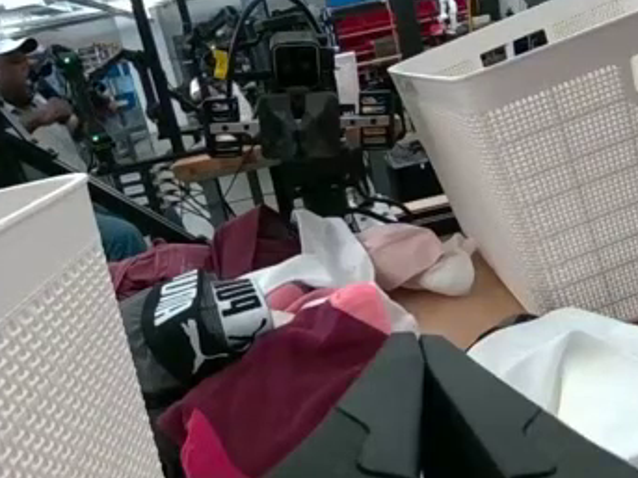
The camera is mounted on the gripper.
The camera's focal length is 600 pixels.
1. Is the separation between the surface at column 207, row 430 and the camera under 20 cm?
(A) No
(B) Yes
(A) No
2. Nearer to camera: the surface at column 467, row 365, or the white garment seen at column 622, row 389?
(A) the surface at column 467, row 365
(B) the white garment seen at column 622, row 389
(A) the surface at column 467, row 365
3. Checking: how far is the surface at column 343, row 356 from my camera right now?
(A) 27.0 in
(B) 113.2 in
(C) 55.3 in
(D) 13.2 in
(D) 13.2 in
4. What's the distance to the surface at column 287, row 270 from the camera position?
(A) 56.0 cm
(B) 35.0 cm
(A) 56.0 cm
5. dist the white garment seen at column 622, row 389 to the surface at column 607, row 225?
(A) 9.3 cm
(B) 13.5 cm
(B) 13.5 cm
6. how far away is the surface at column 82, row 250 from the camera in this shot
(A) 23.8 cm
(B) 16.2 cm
(A) 23.8 cm
